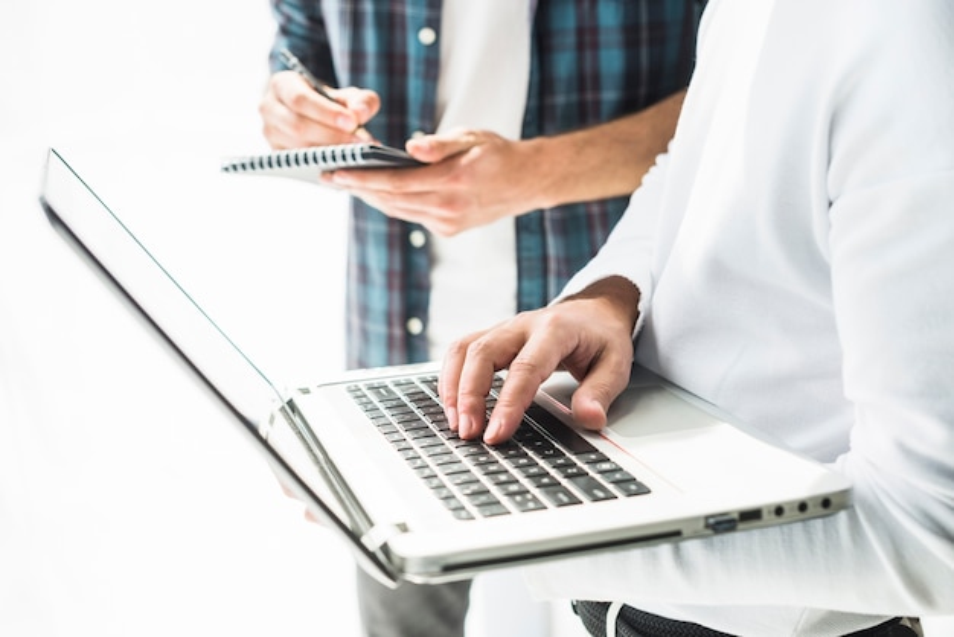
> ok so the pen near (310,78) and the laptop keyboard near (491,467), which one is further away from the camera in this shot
The pen
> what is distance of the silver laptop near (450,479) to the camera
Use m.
0.761 m
